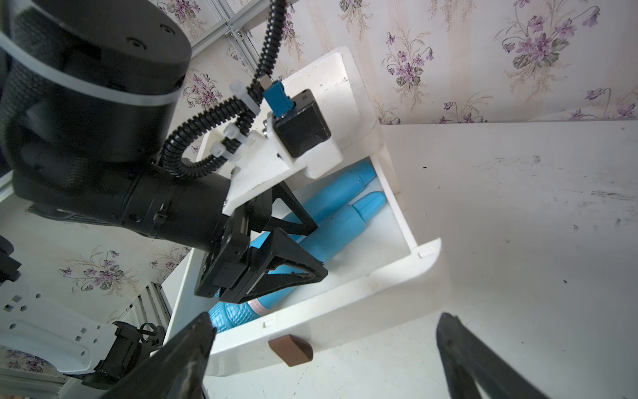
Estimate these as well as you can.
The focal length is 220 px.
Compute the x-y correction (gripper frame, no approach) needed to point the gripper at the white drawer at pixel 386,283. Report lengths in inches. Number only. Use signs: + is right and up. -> 1.6, -0.9
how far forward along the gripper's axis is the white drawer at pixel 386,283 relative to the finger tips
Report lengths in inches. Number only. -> 1.7
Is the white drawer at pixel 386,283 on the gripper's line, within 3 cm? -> no
